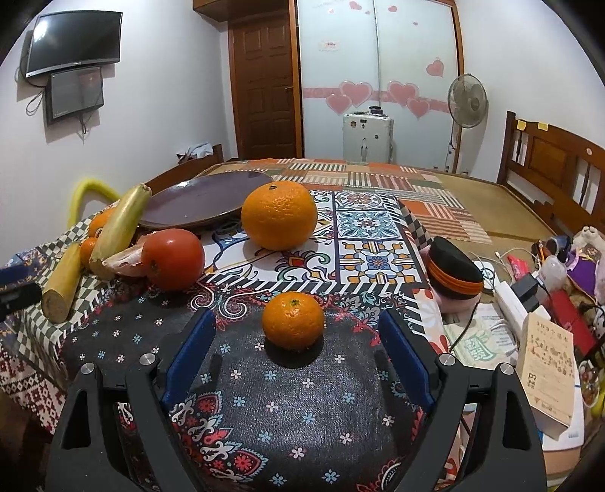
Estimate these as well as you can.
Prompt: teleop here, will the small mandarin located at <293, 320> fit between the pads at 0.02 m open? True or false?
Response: false

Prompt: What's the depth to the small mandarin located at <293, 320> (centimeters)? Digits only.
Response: 11.2

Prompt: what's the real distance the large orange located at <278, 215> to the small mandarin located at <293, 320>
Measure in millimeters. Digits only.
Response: 91

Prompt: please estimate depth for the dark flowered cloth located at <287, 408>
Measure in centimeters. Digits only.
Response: 9.4

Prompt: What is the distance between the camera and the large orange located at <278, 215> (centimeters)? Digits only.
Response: 17.9

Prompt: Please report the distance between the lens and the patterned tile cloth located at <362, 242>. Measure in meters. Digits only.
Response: 0.214

